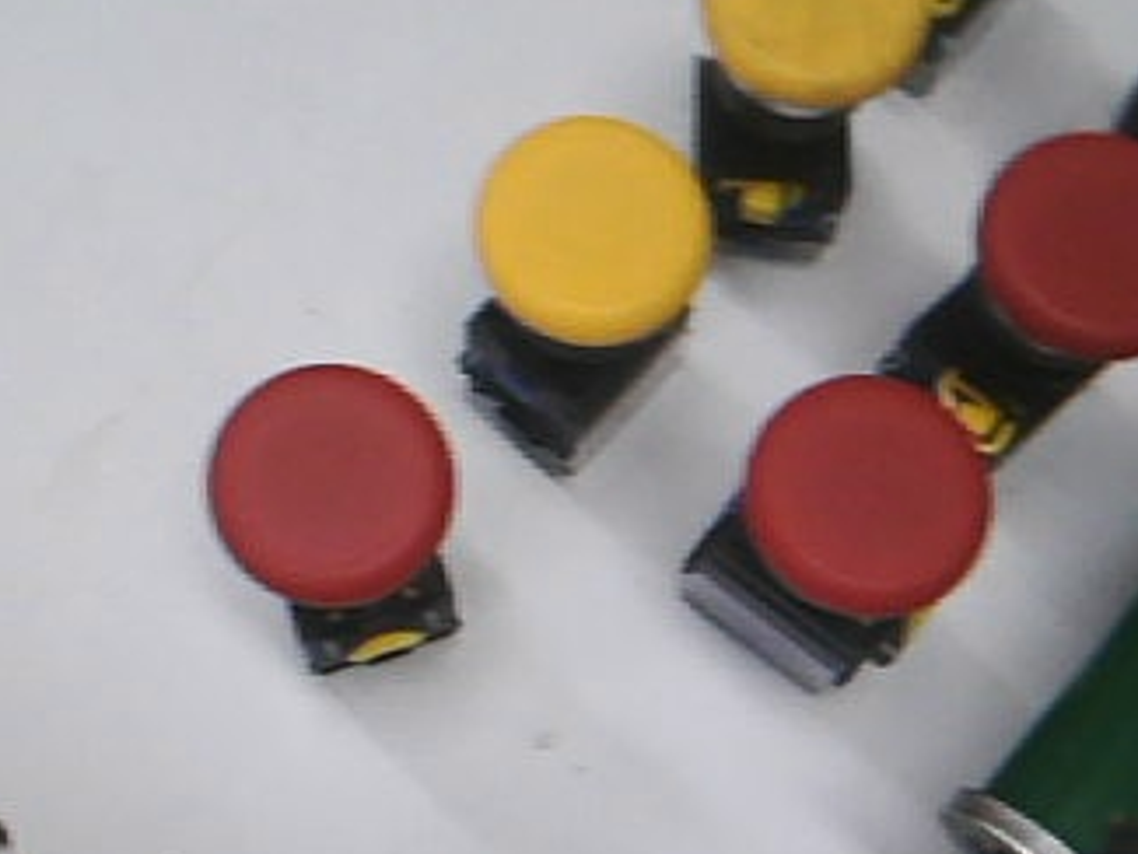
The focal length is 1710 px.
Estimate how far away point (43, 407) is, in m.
0.338
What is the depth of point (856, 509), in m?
0.259
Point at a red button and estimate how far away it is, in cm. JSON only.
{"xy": [327, 470], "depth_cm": 26.0}
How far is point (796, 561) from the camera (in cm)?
25.8
